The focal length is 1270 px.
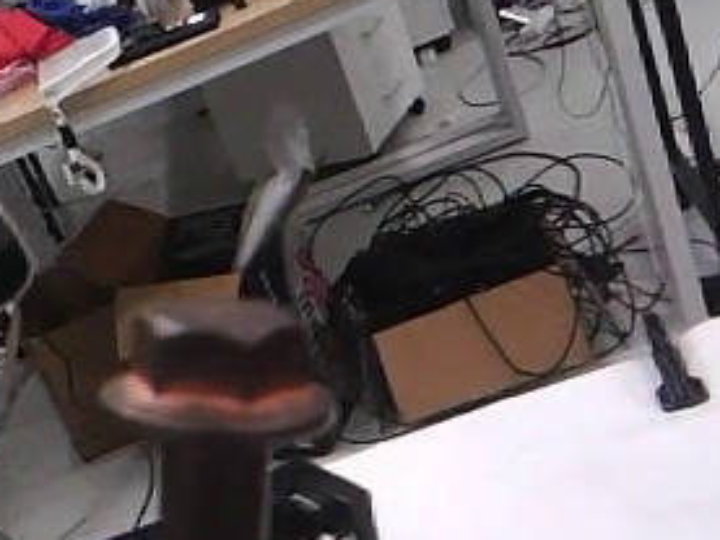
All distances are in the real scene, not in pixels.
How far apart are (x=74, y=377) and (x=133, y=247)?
280 millimetres

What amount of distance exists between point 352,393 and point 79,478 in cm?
57.8

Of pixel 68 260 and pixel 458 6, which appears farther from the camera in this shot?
pixel 458 6

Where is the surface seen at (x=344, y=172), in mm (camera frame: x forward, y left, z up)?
(3229, 41, 243)

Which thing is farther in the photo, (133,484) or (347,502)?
(133,484)

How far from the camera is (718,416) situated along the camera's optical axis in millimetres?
616

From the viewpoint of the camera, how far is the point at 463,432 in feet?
2.219

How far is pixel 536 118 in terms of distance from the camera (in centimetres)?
310.5

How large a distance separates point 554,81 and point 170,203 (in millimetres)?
1008

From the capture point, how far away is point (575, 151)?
2862 mm

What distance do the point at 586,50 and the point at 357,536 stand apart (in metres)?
3.250

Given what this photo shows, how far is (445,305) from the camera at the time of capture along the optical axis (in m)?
2.053

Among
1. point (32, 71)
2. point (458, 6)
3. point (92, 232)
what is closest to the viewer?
point (32, 71)

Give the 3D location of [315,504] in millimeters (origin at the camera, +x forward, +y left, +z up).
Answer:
(212, 7, -39)

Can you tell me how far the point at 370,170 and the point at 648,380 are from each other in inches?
99.92

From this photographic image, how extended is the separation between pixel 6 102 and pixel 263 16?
1.256ft

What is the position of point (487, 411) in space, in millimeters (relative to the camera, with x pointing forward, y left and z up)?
(685, -67, -75)

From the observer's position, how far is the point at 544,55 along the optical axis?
11.339 feet

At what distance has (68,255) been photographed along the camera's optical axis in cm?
224.4

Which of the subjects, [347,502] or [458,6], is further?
[458,6]

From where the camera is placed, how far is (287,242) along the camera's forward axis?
2.051 m

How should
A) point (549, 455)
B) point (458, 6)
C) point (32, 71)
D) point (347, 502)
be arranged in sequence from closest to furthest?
point (347, 502) < point (549, 455) < point (32, 71) < point (458, 6)

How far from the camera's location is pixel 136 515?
7.045 feet
